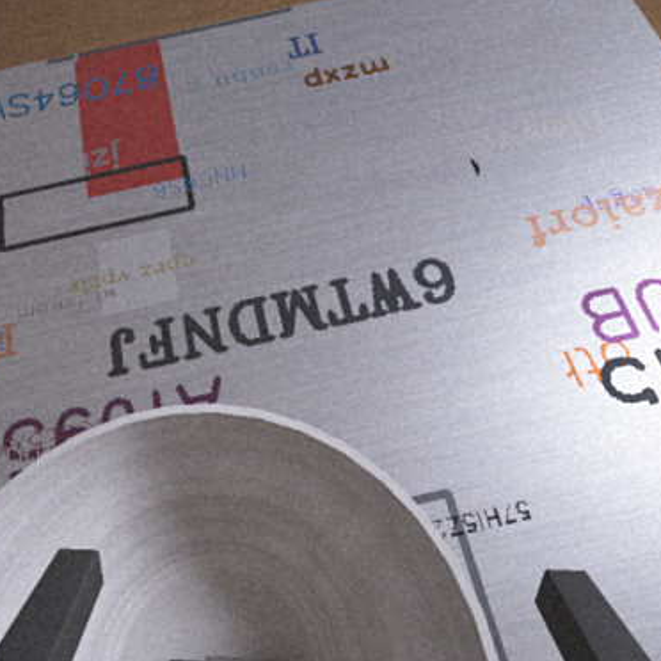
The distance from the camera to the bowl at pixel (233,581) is 20.4 centimetres.
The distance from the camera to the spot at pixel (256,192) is 29.0 centimetres.
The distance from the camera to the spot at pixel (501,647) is 20.2 centimetres.
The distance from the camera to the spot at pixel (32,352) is 24.8 centimetres.
